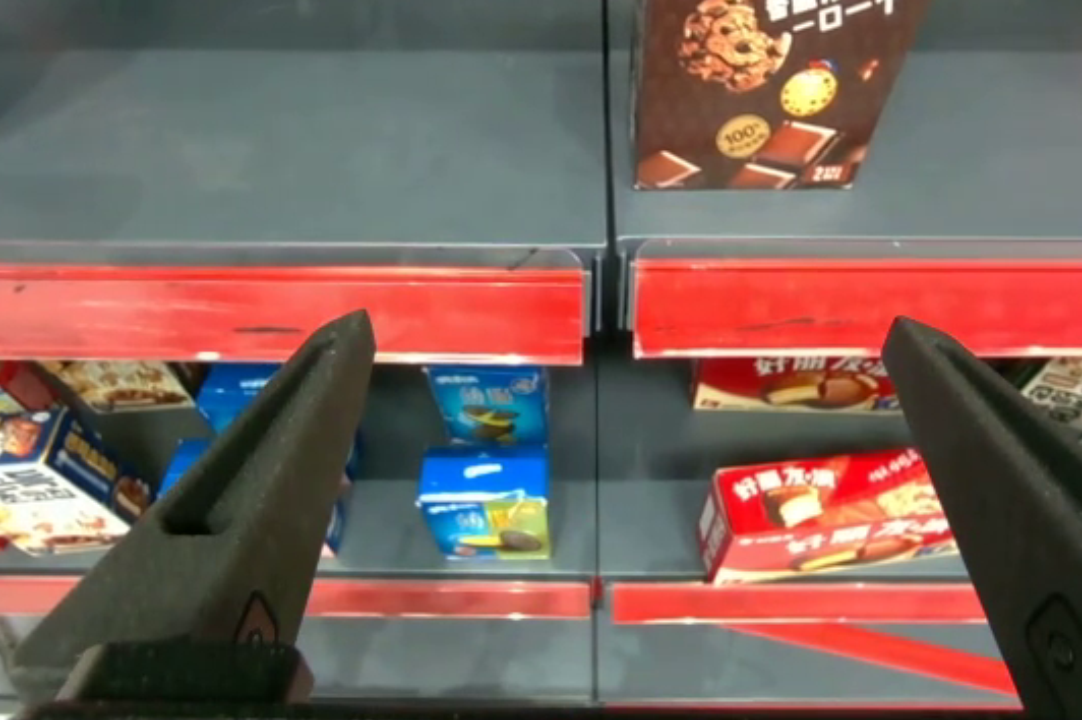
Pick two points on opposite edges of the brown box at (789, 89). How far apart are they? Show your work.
Actual span ≈ 8.9 cm
Edges: (635, 89), (889, 89)
Span in pixels = 889 − 635 = 254 px
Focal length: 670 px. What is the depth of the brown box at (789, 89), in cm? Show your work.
Distance from the camera = focal length × actual span / span in pixels = 670 × 8.9 / 254 = 23.5 cm
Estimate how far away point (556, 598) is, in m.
0.59
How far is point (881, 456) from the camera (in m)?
0.54
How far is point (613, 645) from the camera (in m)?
0.81
